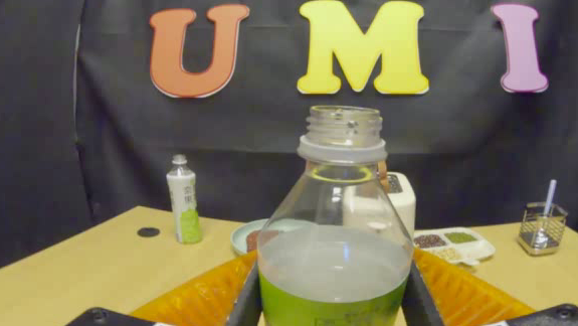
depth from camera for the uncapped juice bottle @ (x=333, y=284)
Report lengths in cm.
9.8 cm or so.
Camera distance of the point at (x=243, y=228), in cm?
The point at (x=243, y=228) sits about 73.2 cm away.
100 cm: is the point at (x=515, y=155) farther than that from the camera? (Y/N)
N
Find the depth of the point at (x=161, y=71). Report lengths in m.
It's 0.876 m away.
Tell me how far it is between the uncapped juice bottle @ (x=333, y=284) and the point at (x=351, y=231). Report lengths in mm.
That's roughly 22 mm.
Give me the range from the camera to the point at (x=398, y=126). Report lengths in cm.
Roughly 79.7 cm.
